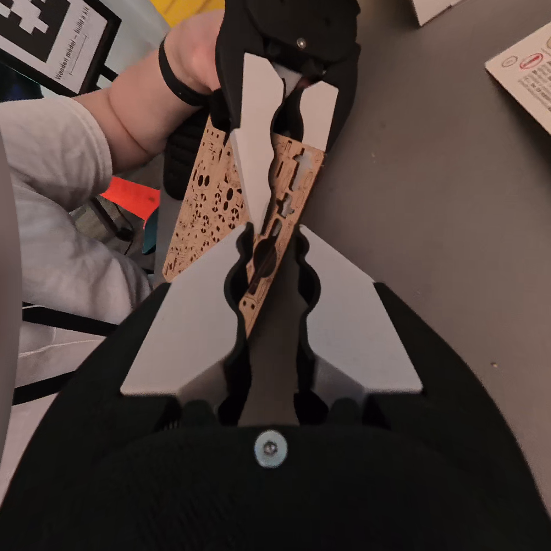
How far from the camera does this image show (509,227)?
0.434 ft

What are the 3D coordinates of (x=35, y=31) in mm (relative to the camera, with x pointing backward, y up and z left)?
(-556, 518, 506)

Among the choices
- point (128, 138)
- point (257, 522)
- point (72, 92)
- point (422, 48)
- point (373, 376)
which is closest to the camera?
point (257, 522)

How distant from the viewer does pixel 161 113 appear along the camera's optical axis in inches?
12.58

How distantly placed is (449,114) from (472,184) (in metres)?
0.048

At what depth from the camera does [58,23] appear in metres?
0.577

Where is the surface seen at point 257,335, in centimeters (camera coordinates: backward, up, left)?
(-21.8, -4.3, 1.4)

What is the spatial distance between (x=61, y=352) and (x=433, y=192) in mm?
333

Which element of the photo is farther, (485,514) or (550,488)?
(550,488)

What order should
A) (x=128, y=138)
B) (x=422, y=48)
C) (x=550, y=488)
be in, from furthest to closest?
(x=128, y=138)
(x=422, y=48)
(x=550, y=488)

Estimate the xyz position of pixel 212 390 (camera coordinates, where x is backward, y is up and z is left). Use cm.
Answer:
(-7.2, -2.7, 1.5)

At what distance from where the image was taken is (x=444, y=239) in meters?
0.149

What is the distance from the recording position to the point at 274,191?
0.581 feet

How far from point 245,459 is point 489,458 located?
0.044m

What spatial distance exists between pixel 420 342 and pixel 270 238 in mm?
120

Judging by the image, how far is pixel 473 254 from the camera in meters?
0.140

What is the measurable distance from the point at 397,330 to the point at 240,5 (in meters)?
0.179

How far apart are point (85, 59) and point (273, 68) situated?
0.742 meters

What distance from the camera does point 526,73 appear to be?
134mm

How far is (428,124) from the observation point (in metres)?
0.165

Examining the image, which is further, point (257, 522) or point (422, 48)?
point (422, 48)

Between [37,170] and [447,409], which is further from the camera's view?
[37,170]

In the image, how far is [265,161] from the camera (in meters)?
0.164
